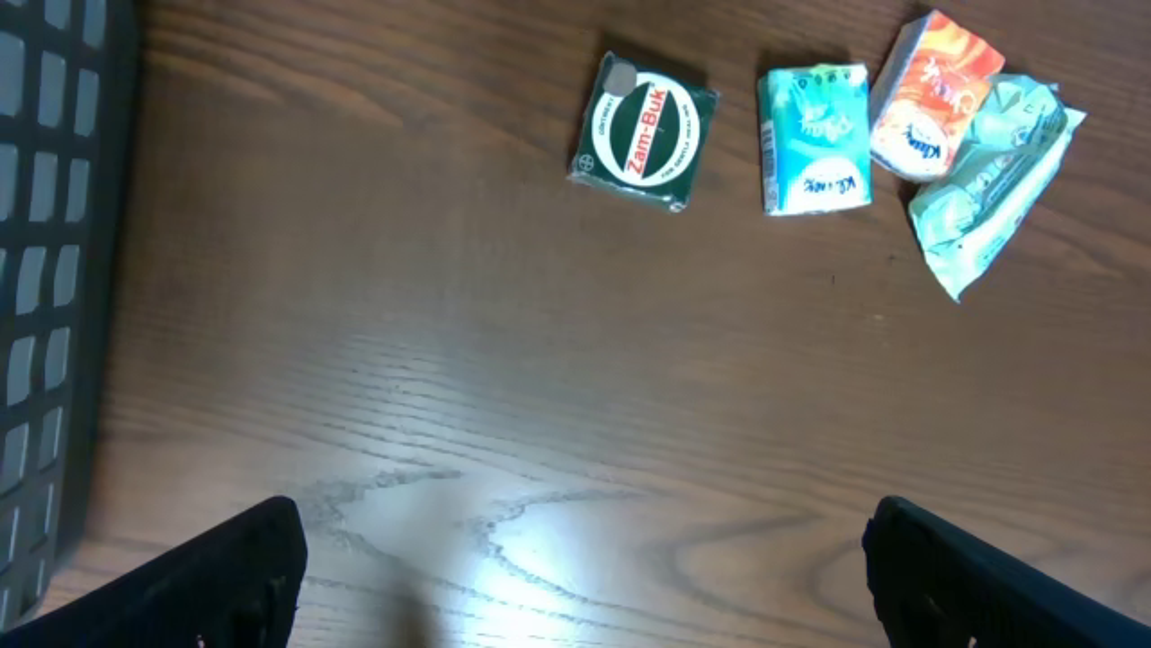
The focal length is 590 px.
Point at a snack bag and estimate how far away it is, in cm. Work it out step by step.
Position in the image: (932, 87)
Edges: (881, 73), (970, 120)
Size in pixels = sqrt((970 - 881)^2 + (120 - 73)^2) = 101 px
True size: about 5.5 cm
Distance = focal length * true size / size in pixels = 590 * 5.5 / 101 = 32.1 cm
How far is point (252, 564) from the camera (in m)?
0.085
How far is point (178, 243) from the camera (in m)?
0.298
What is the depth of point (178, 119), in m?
0.290
